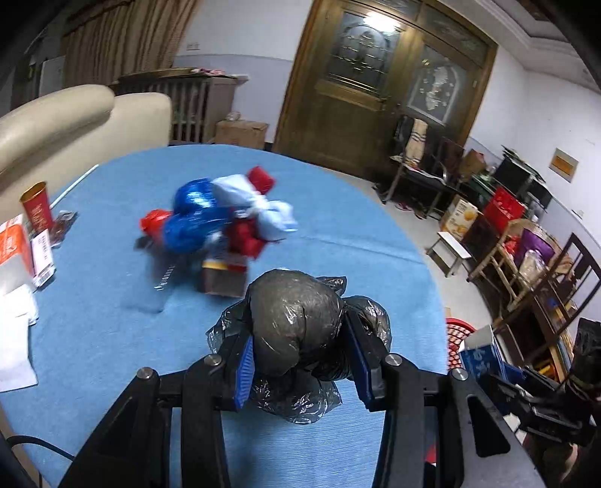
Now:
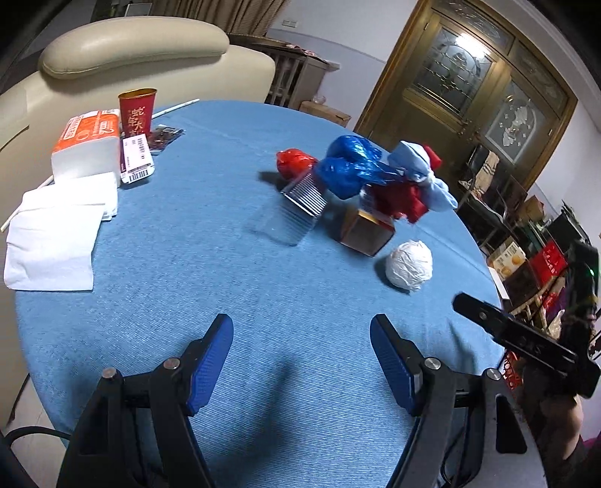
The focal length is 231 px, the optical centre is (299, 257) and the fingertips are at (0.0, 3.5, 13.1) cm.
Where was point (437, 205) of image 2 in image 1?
[269, 234]
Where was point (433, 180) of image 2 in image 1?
[263, 208]
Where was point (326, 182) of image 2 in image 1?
[167, 245]
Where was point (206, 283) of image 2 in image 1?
[99, 364]
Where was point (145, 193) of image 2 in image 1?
[54, 291]
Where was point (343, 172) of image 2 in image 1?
[177, 233]
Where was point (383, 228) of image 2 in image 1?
[235, 271]
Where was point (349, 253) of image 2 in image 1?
[217, 301]
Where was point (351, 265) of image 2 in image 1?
[218, 314]
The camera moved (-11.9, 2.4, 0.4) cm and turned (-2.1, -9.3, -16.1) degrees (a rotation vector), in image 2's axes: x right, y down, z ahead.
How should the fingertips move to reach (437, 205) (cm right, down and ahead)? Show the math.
Match in image 1: (269, 234)
Lens distortion: too large to triangulate
Estimated depth ≈ 19.6 cm
Right of the camera ≈ 13.8 cm
Down from the camera ≈ -5.2 cm
Offset = (right, down, depth) - fingertips = (13.8, -5.2, 19.6) - (0.0, 3.5, 13.1) = (13.8, -8.7, 6.5) cm
Between the fingers? no
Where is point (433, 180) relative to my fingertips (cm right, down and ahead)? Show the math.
Match in image 1: (263, 208)
Lens distortion: too large to triangulate
Estimated depth ≈ 19.2 cm
Right of the camera ≈ 13.4 cm
Down from the camera ≈ -7.7 cm
Offset = (right, down, depth) - fingertips = (13.4, -7.7, 19.2) - (0.0, 3.5, 13.1) = (13.4, -11.2, 6.1) cm
Between the fingers? no
